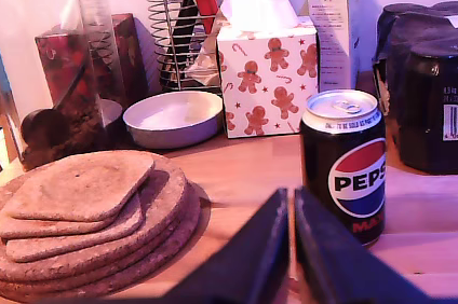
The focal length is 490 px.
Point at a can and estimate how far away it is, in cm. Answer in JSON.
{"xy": [342, 123], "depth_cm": 33.2}
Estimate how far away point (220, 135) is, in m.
0.60
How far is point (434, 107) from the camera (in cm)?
44.2
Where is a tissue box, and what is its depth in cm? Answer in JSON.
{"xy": [268, 66], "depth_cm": 53.9}
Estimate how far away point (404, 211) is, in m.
0.43
